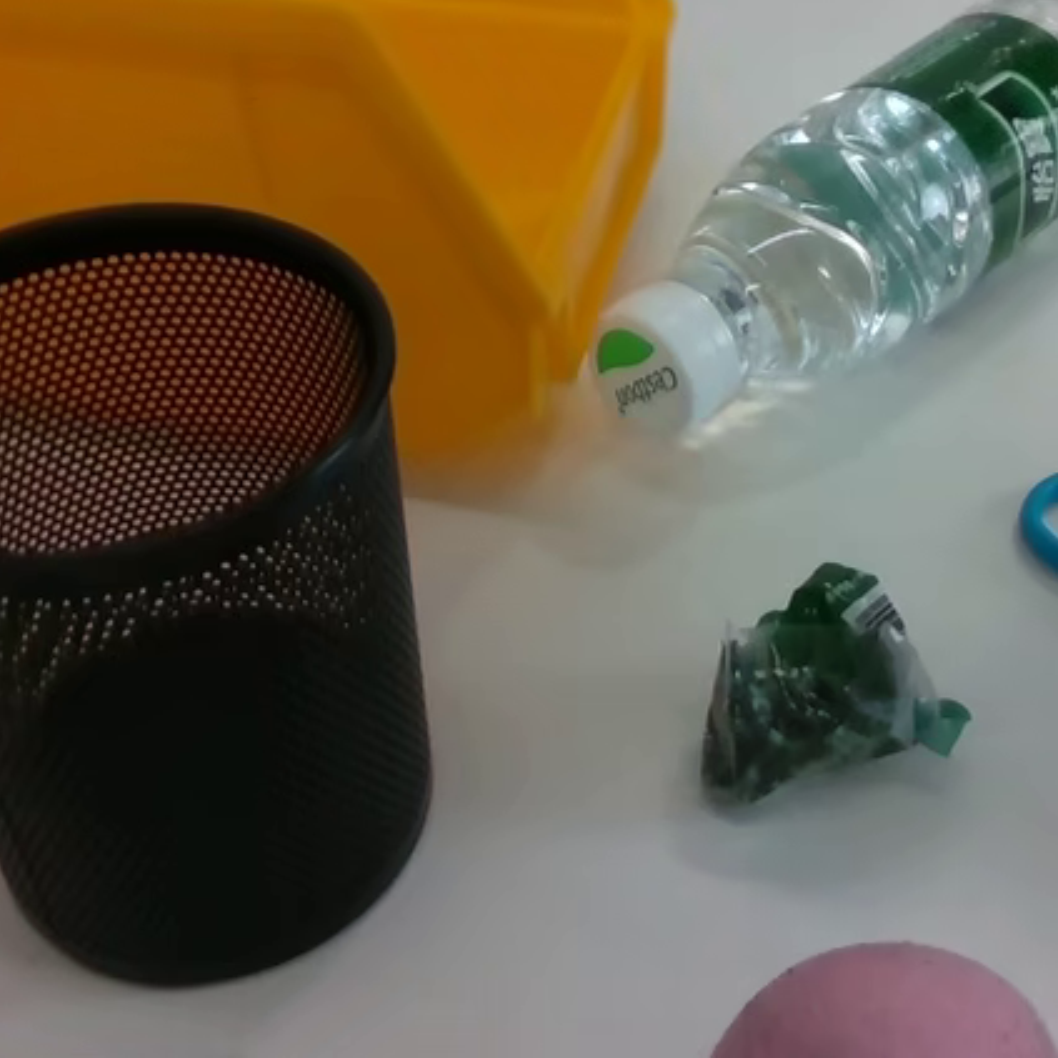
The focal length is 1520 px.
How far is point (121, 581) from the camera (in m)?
0.19
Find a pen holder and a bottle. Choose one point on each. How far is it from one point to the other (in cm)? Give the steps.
Pen holder: at (96, 443), depth: about 26.3 cm
Bottle: at (864, 218), depth: about 34.7 cm
Gap in the image plane: about 15.8 cm
Depth gap = 34.7 - 26.3 = 8.4 cm
Total distance = sqrt(gap in the image plane^2 + depth gap^2) = sqrt(15.8^2 + 8.4^2) = 17.9 cm
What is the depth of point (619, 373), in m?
0.33
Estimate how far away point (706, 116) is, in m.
0.48
